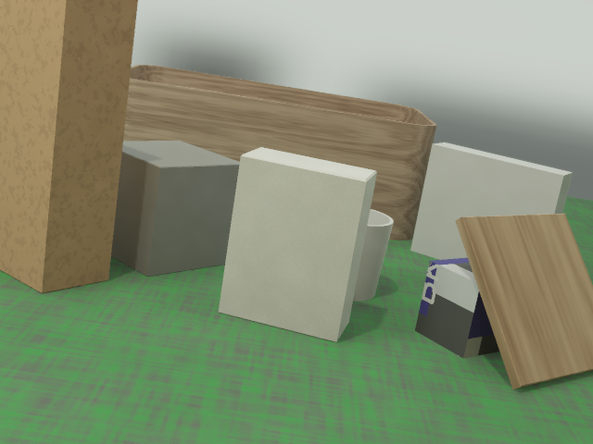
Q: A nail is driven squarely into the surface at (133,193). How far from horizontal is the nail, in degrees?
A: 0
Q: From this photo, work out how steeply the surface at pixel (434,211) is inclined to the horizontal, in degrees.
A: 90
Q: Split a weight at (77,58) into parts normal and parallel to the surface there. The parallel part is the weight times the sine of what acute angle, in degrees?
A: 90
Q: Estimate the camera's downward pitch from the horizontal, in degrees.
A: 15
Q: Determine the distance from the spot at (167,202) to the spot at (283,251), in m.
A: 0.075
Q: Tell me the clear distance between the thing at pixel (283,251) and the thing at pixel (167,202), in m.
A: 0.038
